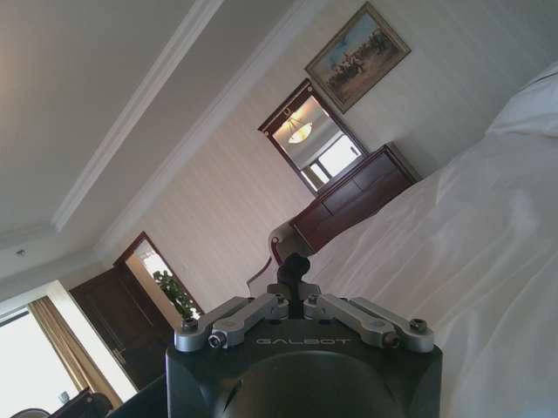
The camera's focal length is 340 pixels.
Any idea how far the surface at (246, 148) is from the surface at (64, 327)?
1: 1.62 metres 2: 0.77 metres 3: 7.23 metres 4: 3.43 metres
4
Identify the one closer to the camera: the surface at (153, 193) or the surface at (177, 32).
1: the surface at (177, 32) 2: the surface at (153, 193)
1
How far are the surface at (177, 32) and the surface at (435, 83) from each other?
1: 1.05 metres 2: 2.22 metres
2
